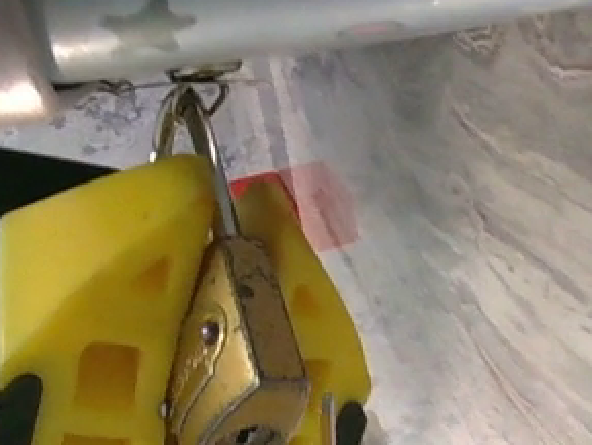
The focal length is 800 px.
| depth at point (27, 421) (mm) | 108 |
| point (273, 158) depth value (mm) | 478 |
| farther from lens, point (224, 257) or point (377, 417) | point (377, 417) |
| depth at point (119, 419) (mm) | 114 |
